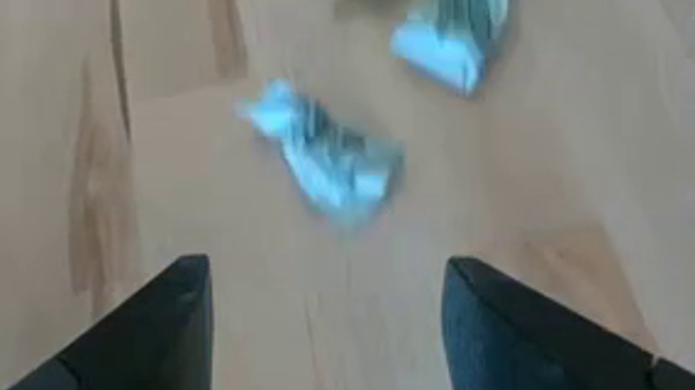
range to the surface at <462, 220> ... 0.230 m
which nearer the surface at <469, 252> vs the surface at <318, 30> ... The surface at <469, 252>
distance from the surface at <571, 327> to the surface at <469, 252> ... 0.140 m
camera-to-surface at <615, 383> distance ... 0.073 m
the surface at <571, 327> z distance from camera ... 0.086 m
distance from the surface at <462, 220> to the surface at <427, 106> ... 0.040 m
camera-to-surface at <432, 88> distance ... 0.250 m
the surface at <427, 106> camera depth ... 0.248 m
